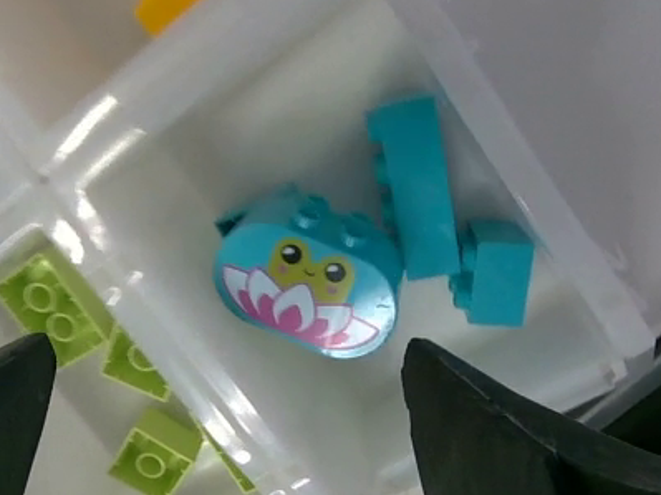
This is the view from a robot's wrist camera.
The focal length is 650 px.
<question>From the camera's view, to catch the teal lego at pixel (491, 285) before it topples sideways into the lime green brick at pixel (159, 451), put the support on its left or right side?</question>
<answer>Left.</answer>
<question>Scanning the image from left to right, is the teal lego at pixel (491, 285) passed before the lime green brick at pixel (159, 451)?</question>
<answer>No.</answer>
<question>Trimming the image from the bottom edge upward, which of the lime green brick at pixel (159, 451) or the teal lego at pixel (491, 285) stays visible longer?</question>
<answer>The teal lego.</answer>
